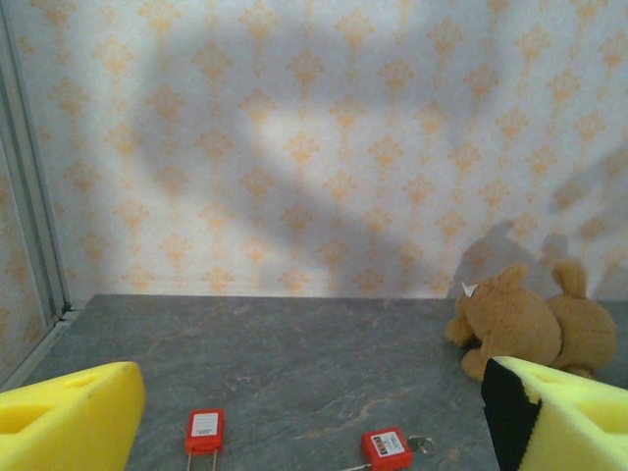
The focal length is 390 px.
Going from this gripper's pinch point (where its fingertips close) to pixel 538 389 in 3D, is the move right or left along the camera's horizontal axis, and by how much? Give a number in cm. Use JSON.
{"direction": "right", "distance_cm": 4.2}

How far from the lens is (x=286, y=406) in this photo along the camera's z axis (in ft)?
1.63

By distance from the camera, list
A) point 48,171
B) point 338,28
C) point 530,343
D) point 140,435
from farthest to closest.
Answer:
point 48,171
point 338,28
point 530,343
point 140,435

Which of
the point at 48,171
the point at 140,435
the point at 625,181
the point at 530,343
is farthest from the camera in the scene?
the point at 625,181

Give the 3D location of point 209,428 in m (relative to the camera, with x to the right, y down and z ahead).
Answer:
(-0.113, 0.218, 0.436)

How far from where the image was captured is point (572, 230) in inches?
29.12

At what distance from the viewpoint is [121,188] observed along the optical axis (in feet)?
2.11

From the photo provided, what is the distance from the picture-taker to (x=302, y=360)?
0.58 meters

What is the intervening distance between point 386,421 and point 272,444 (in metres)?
0.14

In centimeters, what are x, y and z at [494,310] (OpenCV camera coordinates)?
(25.5, 10.2, 52.9)

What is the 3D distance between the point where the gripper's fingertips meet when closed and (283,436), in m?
0.42

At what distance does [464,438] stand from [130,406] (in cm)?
49.0

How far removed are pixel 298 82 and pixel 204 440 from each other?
507 millimetres

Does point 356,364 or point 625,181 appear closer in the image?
point 356,364

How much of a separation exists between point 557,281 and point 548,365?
0.458ft

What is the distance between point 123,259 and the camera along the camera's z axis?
2.271ft

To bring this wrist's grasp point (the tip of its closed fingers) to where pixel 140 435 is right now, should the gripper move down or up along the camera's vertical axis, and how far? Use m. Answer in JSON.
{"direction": "down", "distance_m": 0.196}

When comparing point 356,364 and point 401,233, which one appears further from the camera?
point 401,233

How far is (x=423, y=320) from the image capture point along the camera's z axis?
69.5 cm

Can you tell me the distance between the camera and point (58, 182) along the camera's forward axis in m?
0.63

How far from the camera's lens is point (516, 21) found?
0.59m

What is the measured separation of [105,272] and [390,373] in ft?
1.72

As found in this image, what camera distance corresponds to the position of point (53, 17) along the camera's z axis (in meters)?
0.54

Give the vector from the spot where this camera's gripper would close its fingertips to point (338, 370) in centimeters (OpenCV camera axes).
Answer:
(4.1, 16.2, 47.1)

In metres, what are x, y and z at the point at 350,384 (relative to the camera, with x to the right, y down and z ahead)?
(0.058, 0.208, 0.541)

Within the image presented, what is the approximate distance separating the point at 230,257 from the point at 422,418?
16.13 inches

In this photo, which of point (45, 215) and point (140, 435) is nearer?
point (140, 435)
